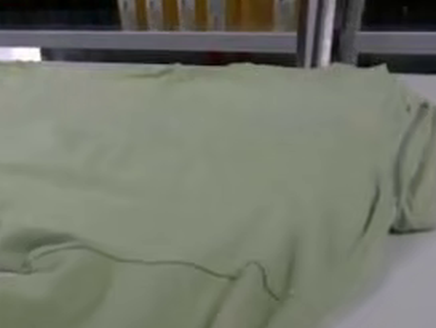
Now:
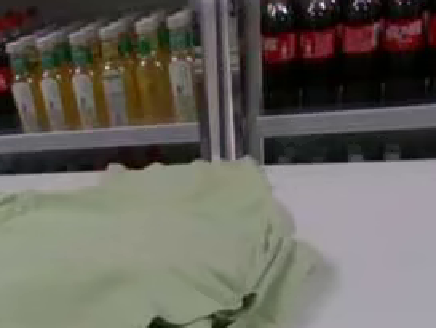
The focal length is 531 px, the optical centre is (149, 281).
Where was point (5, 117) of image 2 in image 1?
[102, 13]
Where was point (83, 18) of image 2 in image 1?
out of view
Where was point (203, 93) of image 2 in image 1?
[305, 3]
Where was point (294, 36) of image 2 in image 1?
out of view
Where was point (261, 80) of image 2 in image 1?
out of view
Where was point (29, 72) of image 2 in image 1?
out of view
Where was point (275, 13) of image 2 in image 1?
out of view
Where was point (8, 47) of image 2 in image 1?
out of view
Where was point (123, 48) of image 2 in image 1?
out of view
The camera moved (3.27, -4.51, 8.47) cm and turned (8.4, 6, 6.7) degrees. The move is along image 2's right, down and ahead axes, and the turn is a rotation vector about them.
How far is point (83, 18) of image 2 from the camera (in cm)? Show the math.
Same point in image 1: out of view, so can't triangulate
Depth by eye ≈ 133.4 cm
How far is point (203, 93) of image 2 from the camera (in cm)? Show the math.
Same point in image 1: (305, 3)
Lens distortion: small
Corrected for the turn = (305, 3) rotated by (-8.4, -6, -6.7) degrees = (212, 89)
Disparity in x = 212 - 203 = 9 px, too small to triangulate
Depth by eye ≈ 96.8 cm
